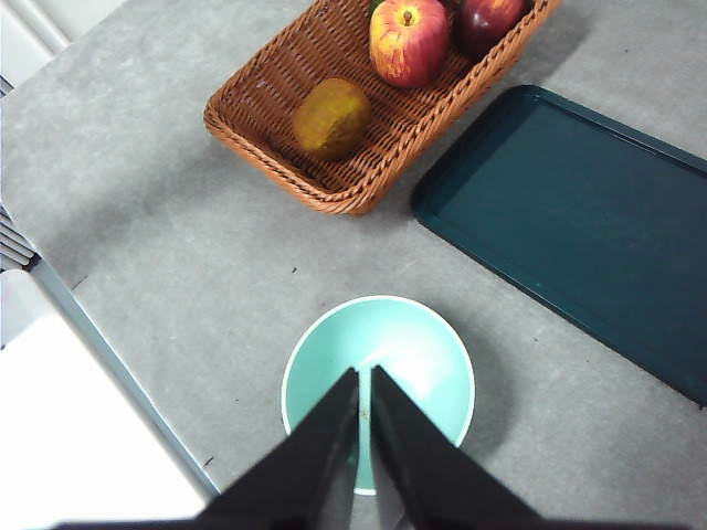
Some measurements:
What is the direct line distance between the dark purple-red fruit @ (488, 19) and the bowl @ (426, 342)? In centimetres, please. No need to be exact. It's about 27 centimetres.
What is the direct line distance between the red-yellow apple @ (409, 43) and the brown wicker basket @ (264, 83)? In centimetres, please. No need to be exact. It's about 14 centimetres.
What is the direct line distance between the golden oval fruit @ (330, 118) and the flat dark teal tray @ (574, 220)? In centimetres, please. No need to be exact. It's about 21 centimetres.
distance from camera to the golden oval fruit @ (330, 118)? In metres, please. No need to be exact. 0.41 metres.
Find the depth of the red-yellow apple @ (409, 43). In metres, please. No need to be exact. Its depth is about 0.41 metres.
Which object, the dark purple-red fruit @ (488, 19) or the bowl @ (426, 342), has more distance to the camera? The dark purple-red fruit is deeper.
